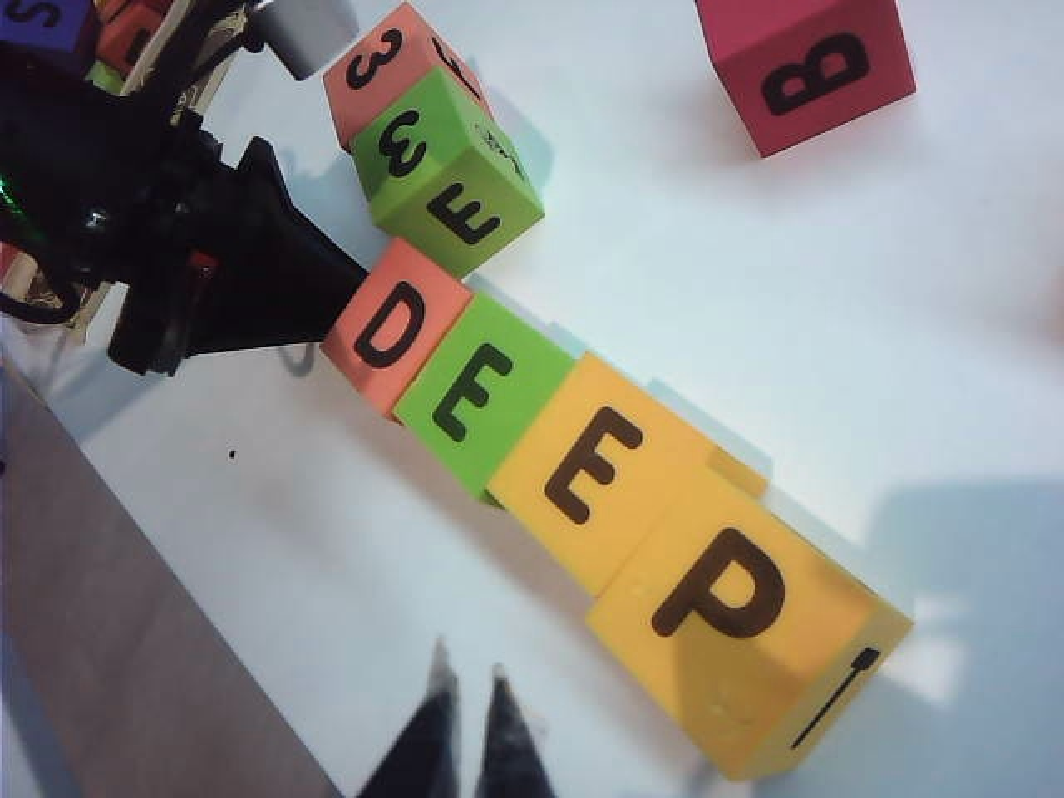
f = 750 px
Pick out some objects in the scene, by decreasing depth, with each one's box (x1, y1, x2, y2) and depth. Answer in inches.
- red letter block: [96, 0, 163, 78]; 19.4 in
- red letter block: [323, 3, 490, 150]; 12.3 in
- green letter block: [351, 66, 544, 279]; 10.9 in
- green letter block: [394, 294, 574, 500]; 9.2 in
- red letter block: [697, 0, 916, 156]; 9.0 in
- yellow letter block: [489, 354, 766, 595]; 8.0 in
- yellow letter block: [587, 469, 911, 780]; 6.6 in

